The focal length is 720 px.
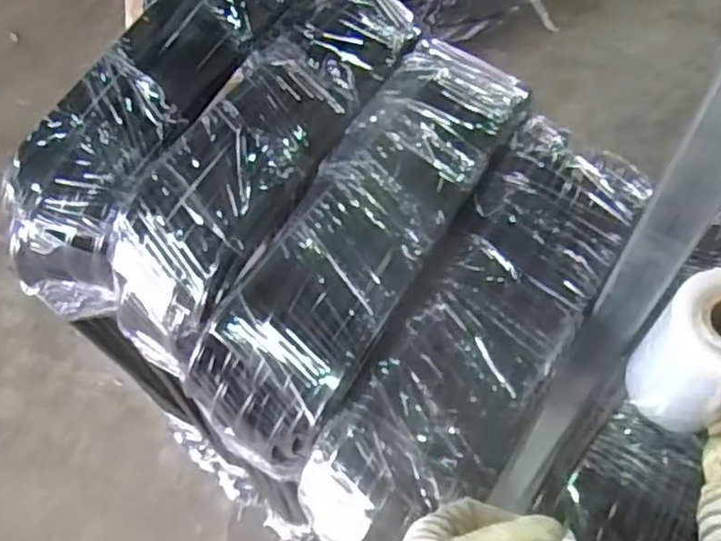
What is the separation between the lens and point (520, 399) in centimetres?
44.0

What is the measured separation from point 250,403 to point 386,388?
0.320 feet

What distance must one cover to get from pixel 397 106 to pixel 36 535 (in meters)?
1.07

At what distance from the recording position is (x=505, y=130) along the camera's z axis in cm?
53.3

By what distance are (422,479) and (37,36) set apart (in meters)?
1.71

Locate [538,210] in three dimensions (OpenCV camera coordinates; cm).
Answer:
(12.4, -4.1, 50.1)

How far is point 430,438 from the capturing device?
0.43 meters

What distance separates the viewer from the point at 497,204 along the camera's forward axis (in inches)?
19.75

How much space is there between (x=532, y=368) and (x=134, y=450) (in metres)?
1.03

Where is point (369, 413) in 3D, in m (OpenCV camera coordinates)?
(0.005, 0.087, 0.440)

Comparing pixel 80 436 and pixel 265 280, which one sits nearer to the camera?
pixel 265 280

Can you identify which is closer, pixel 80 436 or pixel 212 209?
pixel 212 209

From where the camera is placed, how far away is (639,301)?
424mm

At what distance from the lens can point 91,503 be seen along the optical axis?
1265 mm

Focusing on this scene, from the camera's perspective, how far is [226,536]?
1261mm

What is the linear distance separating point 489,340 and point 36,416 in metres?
1.16

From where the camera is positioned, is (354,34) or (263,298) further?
(354,34)

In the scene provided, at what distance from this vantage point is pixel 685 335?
36.9cm

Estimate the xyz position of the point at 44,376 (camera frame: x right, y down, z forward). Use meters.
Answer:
(-0.613, 0.206, 1.396)

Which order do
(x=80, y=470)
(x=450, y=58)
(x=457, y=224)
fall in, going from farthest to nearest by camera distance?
1. (x=80, y=470)
2. (x=450, y=58)
3. (x=457, y=224)

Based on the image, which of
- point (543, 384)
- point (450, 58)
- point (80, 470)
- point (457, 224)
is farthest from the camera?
point (80, 470)

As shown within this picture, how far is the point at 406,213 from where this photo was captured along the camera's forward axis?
1.627 ft

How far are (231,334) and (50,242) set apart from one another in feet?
0.58
